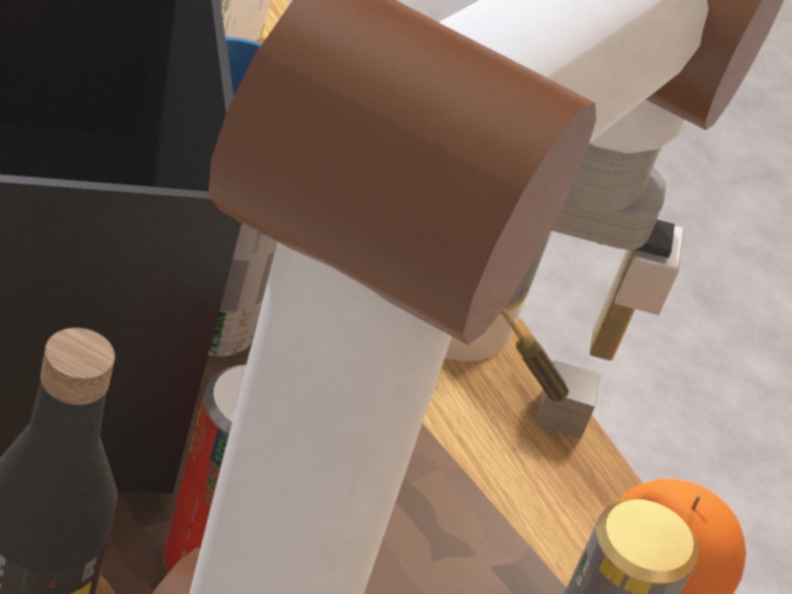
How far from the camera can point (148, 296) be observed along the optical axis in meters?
1.142

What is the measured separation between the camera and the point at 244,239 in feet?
4.150

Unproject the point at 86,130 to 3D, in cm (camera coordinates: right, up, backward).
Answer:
(-19.6, 10.6, -144.6)

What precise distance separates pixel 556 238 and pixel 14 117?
1.172m

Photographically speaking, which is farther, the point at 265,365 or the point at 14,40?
the point at 14,40

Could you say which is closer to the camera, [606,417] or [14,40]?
[14,40]

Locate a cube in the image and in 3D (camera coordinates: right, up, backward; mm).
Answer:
(574, 406), at (105, -64, -1341)

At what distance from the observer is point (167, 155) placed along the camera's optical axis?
1320mm

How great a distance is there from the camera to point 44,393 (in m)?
1.000

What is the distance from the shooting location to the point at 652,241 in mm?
1142

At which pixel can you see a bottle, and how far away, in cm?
[59,475], 102.1 cm

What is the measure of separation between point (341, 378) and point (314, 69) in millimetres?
121

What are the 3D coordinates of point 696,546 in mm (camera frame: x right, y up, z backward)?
(150, -124, -1134)

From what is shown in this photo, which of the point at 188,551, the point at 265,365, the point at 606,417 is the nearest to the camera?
the point at 265,365

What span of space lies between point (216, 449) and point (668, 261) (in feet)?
0.803

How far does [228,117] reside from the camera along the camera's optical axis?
0.735 meters

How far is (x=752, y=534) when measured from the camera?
7.450ft

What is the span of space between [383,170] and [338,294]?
2.49 inches

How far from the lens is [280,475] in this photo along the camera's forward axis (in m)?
0.839
